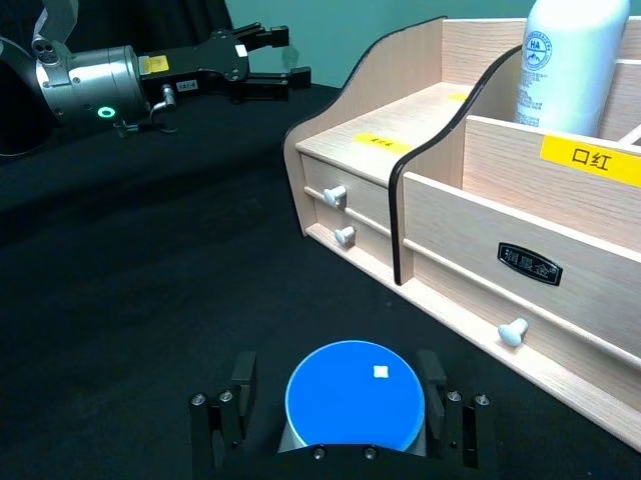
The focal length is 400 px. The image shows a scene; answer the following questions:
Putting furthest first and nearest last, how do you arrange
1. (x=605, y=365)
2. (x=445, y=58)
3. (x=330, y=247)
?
(x=445, y=58) > (x=330, y=247) > (x=605, y=365)

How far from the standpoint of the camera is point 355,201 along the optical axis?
0.277m

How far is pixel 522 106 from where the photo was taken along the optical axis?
0.222 metres

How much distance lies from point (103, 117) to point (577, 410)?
0.401 m

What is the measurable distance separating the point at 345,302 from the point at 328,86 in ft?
1.869

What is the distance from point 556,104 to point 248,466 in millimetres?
221

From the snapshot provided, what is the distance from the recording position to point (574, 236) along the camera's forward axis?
0.159 meters

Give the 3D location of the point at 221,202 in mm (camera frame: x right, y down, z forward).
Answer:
(-103, -41, 425)

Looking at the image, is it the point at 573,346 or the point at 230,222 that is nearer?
the point at 573,346

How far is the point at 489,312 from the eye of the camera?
225 mm

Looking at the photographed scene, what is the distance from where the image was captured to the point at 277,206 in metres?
0.399

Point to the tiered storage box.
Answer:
(461, 161)

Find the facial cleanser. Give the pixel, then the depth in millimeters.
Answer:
[566, 65], 194 millimeters

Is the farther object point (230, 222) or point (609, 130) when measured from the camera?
point (230, 222)

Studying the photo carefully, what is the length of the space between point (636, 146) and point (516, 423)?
14.2 cm

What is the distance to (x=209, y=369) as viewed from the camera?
248 millimetres

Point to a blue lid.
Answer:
[351,405]

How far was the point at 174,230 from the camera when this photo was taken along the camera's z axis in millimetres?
395

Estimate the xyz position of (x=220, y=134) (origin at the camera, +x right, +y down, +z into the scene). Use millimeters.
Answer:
(-149, -163, 604)

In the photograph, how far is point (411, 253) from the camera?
25.8cm
